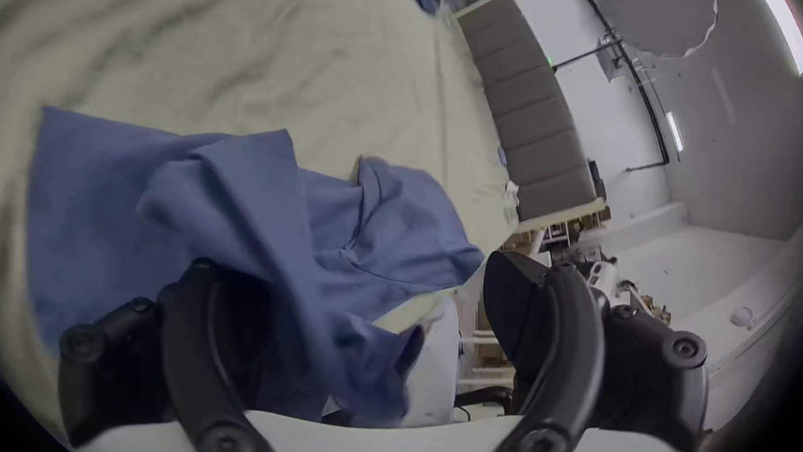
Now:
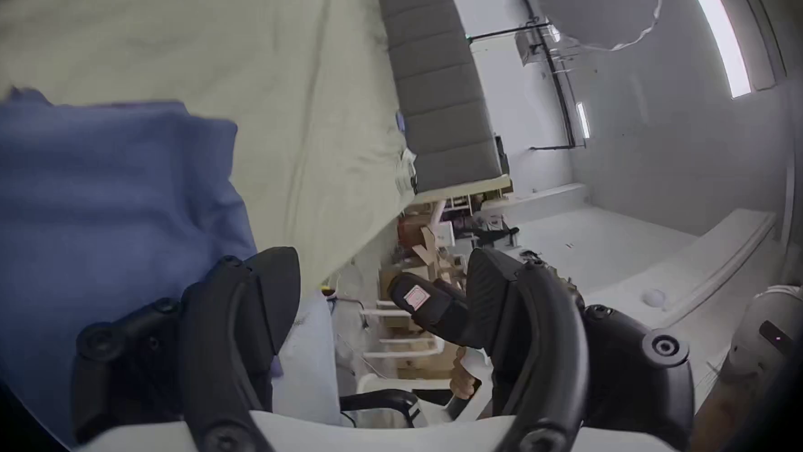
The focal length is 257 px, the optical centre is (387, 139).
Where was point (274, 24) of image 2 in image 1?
[414, 94]
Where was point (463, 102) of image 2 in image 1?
[556, 133]
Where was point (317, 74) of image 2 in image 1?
[444, 126]
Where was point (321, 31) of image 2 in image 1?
[439, 90]
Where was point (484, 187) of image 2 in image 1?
[580, 213]
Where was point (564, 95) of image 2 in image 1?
[653, 107]
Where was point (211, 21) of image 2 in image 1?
[385, 100]
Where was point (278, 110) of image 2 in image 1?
[428, 158]
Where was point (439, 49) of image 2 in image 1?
[530, 86]
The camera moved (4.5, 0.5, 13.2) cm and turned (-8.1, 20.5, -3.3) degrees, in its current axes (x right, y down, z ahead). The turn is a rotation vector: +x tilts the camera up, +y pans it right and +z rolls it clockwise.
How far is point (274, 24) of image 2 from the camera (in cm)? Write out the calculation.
Same point in image 1: (414, 94)
Lens distortion: too large to triangulate
Depth ≈ 29.7 cm
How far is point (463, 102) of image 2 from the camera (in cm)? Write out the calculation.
Same point in image 1: (556, 133)
Lens distortion: too large to triangulate
Depth ≈ 97.0 cm
